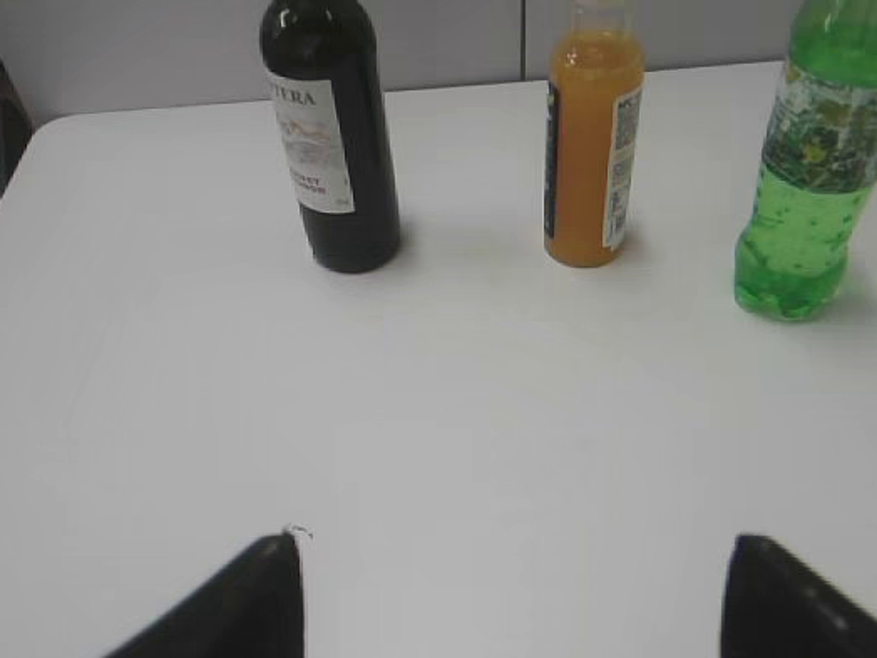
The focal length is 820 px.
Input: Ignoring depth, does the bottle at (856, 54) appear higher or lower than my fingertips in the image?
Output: higher
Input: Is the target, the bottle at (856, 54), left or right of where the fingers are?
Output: right
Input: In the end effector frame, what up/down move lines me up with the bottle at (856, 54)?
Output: up by 7.8 cm
